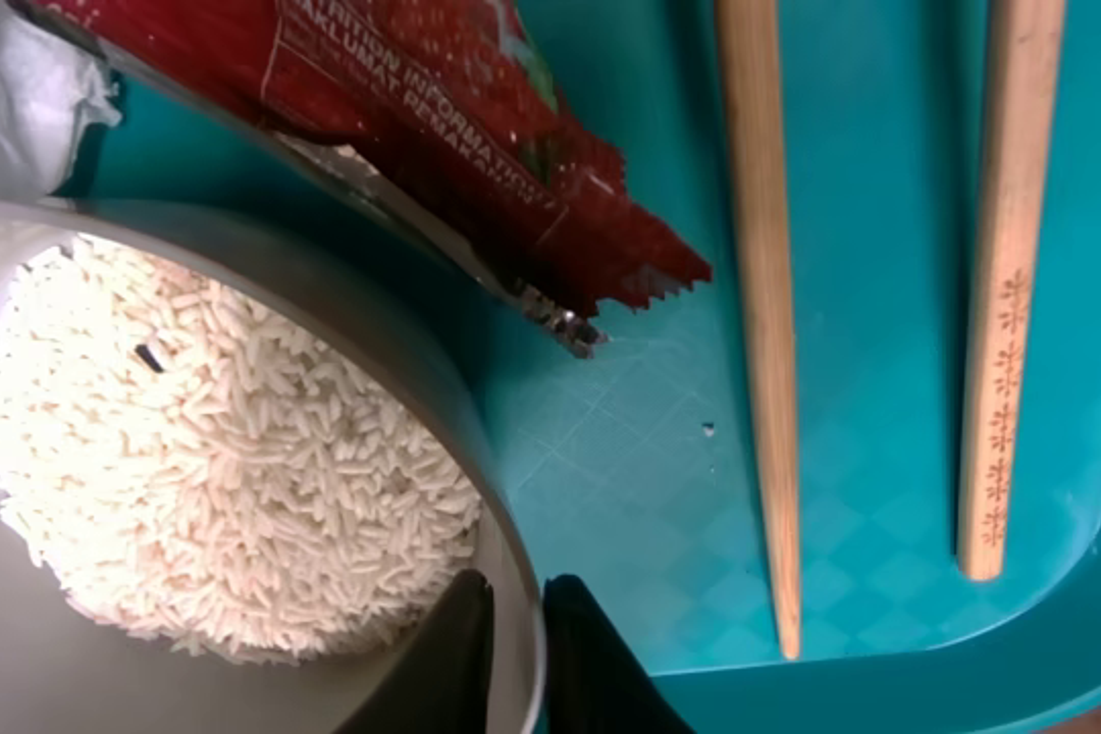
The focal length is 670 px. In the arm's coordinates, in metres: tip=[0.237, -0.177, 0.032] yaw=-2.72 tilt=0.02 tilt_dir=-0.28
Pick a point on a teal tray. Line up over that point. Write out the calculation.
Teal tray: pixel (633, 490)
Spot straight below the gripper: (520, 457)
Error right in the image ≈ 0.022 m
Error up in the image ≈ -0.007 m
Image right, in the arm's axes = (cos(yaw), sin(yaw)) = (cos(-2.72), sin(-2.72)) = (-0.912, -0.409)
Image up, in the arm's axes = (-sin(yaw), cos(yaw)) = (0.409, -0.912)
Move = error right × image right + error up × image up = 0.022 × (-0.912, -0.409) + (-0.007) × (0.409, -0.912) = (-0.023, -0.003) m
Goal = tip + move = (0.237, -0.177) + (-0.023, -0.003) = (0.214, -0.180) m
Length of the move = √((-0.023)² + (-0.003)²) = 0.023 m
Already lined up (within 0.02 m)? 0.023 ≥ 0.02, so no
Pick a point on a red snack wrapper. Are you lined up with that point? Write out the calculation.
Red snack wrapper: pixel (410, 80)
Spot straight below the gripper: (520, 457)
Error right in the image ≈ -0.013 m
Error up in the image ≈ 0.069 m
Image right, in the arm's axes = (cos(yaw), sin(yaw)) = (cos(-2.72), sin(-2.72)) = (-0.912, -0.409)
Image up, in the arm's axes = (-sin(yaw), cos(yaw)) = (0.409, -0.912)
Move = error right × image right + error up × image up = -0.013 × (-0.912, -0.409) + 0.069 × (0.409, -0.912) = (0.040, -0.058) m
Goal = tip + move = (0.237, -0.177) + (0.040, -0.058) = (0.277, -0.235) m
Length of the move = √(0.040² + (-0.058)²) = 0.070 m
Lined up (within 0.02 m)? 0.070 ≥ 0.02, so no
